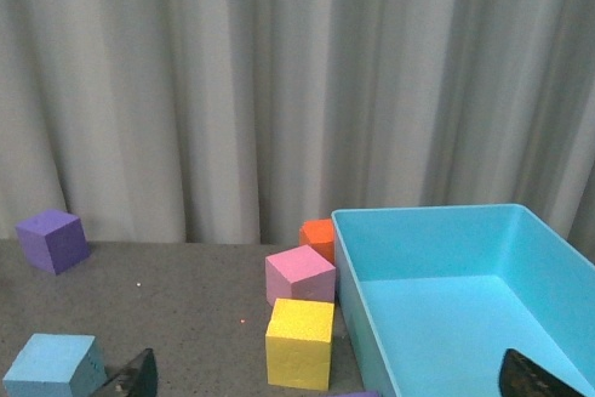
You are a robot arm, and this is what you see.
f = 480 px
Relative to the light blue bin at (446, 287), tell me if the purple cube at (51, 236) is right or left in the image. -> left
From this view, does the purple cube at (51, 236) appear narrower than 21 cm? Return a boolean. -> True
